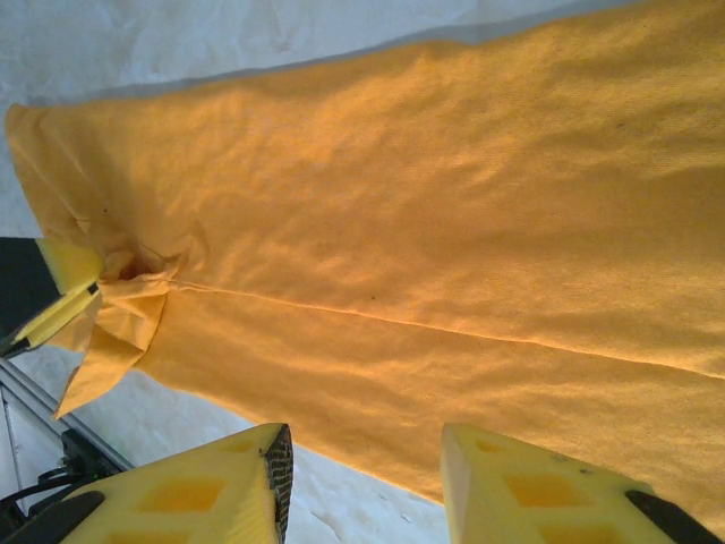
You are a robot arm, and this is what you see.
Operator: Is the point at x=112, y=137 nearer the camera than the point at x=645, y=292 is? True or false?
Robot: false
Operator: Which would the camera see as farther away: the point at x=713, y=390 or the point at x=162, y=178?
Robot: the point at x=162, y=178
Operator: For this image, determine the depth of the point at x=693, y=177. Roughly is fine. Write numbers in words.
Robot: five inches
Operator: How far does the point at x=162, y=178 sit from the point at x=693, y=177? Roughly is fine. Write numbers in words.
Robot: eleven inches
